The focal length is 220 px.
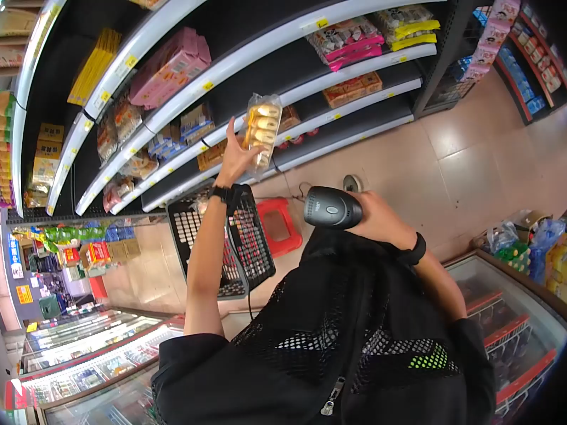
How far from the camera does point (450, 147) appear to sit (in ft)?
3.65

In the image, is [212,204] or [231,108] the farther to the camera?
[231,108]

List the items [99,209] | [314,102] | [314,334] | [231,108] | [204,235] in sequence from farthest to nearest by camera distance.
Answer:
[99,209] → [314,102] → [231,108] → [204,235] → [314,334]

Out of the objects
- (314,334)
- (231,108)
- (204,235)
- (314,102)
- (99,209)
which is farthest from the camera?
(99,209)

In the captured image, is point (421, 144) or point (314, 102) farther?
point (421, 144)

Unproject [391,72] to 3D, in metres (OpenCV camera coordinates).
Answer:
(0.444, -0.546, 0.657)

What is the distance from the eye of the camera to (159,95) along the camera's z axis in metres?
0.41

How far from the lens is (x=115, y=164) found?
61.1cm

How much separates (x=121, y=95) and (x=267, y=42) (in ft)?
1.68

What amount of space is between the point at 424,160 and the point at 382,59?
0.95 metres

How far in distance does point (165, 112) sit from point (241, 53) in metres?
0.26

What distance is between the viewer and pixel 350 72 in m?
0.53

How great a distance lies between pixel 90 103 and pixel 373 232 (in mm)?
636

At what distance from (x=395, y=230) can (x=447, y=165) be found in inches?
50.62

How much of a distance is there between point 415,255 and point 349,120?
1.05 m

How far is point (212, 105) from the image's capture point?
2.161 ft

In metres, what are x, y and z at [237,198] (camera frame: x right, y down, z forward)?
(-0.112, -0.035, 0.518)

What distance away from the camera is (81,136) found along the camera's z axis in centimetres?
36.6

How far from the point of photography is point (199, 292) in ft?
1.12

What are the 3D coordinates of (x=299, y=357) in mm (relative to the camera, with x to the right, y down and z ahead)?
(20, 157, 198)

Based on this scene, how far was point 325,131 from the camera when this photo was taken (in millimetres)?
1203

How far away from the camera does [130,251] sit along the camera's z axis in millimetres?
2148
